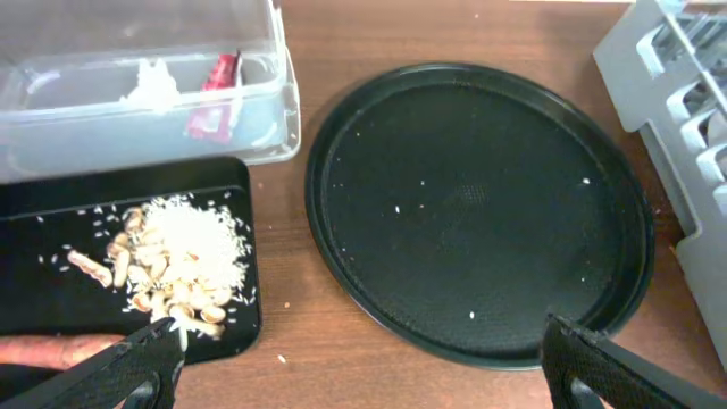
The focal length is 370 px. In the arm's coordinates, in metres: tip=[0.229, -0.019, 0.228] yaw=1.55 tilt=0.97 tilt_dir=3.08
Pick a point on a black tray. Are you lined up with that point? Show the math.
Black tray: at (53, 301)
Spot straight below the gripper: (343, 388)
Gap right in the picture ≈ -0.253 m
Gap up in the picture ≈ 0.062 m
Picture right, in the arm's axes = (cos(yaw), sin(yaw)) = (cos(1.55), sin(1.55)) = (0.021, 1.000)
Picture up, in the arm's axes = (-sin(yaw), cos(yaw)) = (-1.000, 0.021)
Move = gap right × picture right + gap up × picture up = -0.253 × (0.021, 1.000) + 0.062 × (-1.000, 0.021) = (-0.067, -0.252) m
Goal = tip + move = (0.229, -0.019) + (-0.067, -0.252) = (0.162, -0.271) m
Length of the move = √((-0.067)² + (-0.252)²) = 0.261 m
Lined up (within 0.02 m)? 0.261 ≥ 0.02, so no
